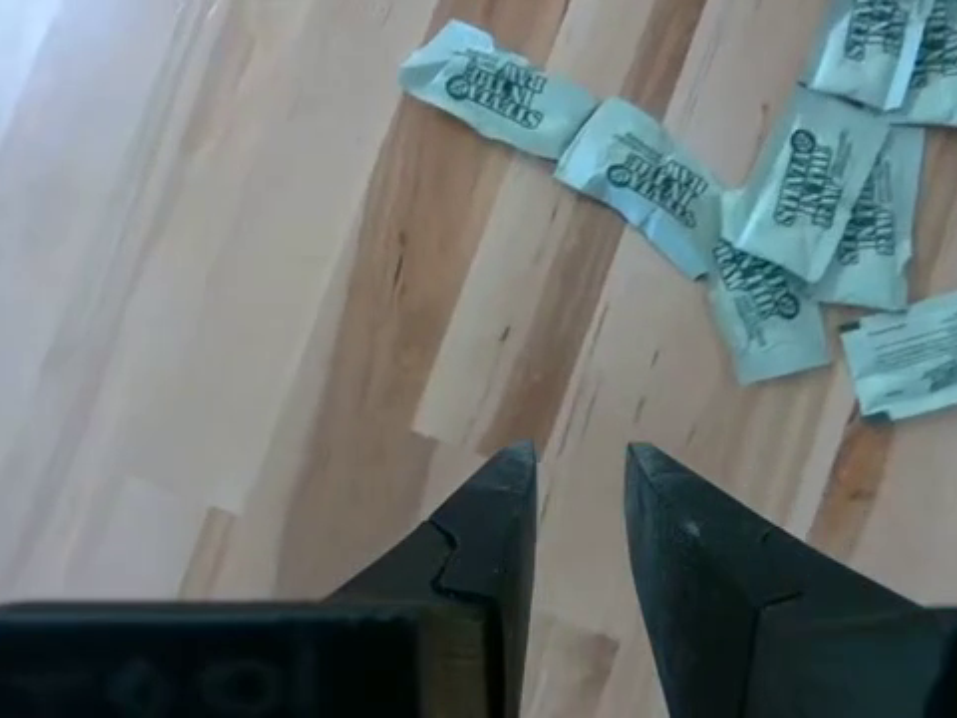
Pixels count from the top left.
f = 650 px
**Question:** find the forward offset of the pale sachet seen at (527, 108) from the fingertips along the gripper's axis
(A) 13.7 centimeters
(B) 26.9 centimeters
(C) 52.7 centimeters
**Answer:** A

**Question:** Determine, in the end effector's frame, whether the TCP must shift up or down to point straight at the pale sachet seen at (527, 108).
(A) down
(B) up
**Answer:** B

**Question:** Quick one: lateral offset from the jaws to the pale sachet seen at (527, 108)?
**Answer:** left 1.1 centimeters

